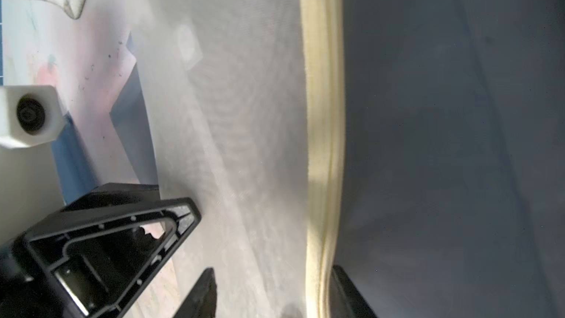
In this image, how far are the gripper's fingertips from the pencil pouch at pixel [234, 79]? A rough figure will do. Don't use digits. Eight centimetres
